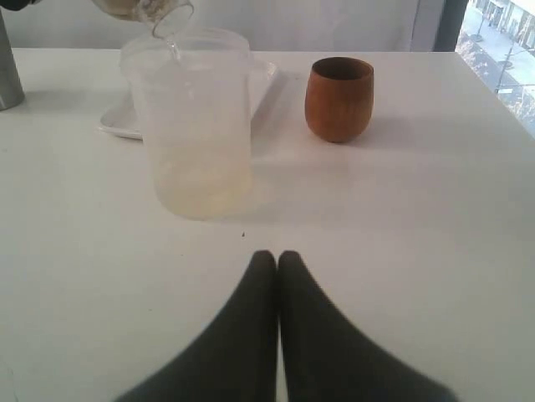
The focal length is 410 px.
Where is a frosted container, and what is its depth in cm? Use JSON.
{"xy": [190, 92], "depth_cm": 28.5}
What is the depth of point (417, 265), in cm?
32.7
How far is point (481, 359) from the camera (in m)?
0.264
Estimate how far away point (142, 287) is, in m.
0.310
